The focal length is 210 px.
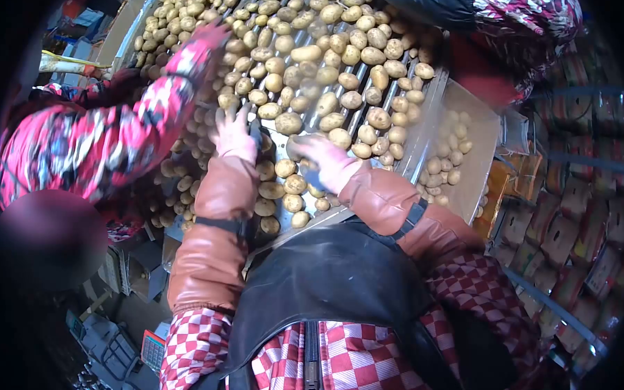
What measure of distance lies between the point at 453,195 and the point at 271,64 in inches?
28.16

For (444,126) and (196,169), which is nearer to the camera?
(196,169)

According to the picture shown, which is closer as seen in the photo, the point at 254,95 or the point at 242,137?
the point at 242,137

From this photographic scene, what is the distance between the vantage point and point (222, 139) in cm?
39.5

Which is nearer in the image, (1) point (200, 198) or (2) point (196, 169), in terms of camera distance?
(1) point (200, 198)

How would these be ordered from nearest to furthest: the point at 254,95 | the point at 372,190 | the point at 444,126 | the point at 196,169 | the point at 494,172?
the point at 372,190, the point at 254,95, the point at 196,169, the point at 444,126, the point at 494,172

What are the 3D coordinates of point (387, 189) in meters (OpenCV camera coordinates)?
(0.122, -0.010, 0.330)

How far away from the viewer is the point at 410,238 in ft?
1.024

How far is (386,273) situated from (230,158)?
0.985 feet

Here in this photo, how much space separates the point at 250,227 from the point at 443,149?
63.6 cm

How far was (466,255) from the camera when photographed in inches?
9.39

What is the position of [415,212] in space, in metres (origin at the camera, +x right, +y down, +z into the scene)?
(0.166, 0.029, 0.315)

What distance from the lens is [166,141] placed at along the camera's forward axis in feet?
0.948

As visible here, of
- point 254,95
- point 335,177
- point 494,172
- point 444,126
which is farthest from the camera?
point 494,172

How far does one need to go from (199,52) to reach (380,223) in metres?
0.481

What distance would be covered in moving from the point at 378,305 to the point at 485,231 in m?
0.854

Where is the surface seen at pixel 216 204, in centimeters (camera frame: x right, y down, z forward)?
(-15.4, 1.5, 31.9)

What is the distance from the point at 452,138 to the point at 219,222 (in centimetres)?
74.9

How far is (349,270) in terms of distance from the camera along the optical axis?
23.3 cm

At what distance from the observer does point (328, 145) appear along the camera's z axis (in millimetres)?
377

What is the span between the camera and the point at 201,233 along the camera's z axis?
0.303m

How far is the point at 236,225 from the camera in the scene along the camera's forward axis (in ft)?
1.150

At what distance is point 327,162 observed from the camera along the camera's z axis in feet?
1.207
